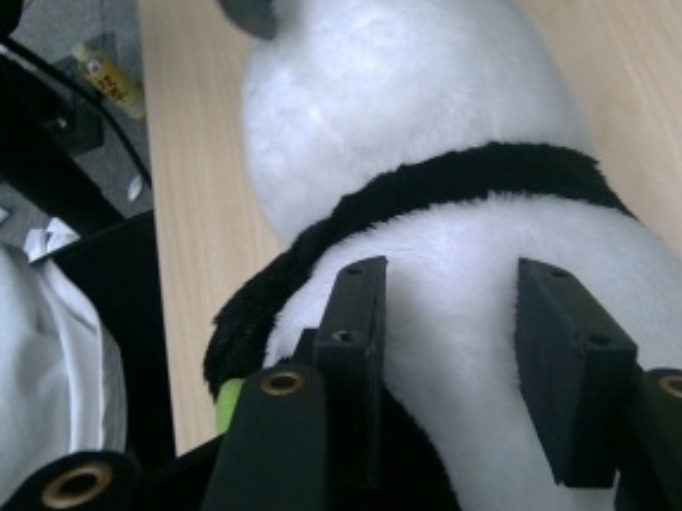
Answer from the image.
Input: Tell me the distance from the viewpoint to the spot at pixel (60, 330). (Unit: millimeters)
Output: approximately 372 mm
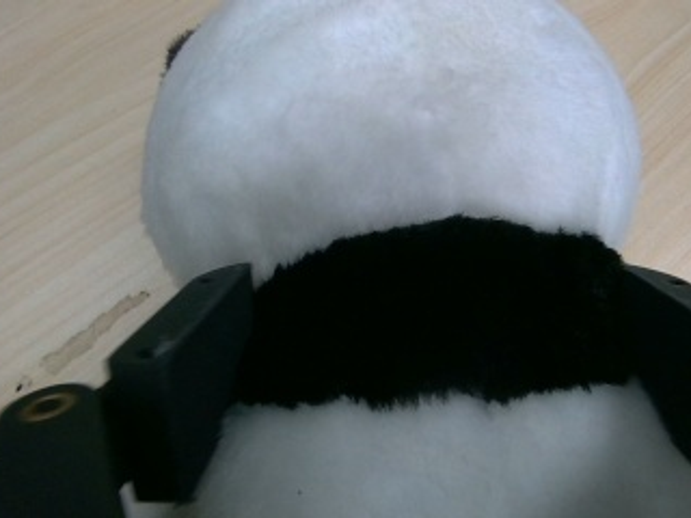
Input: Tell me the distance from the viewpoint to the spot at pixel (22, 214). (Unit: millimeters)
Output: approximately 208 mm
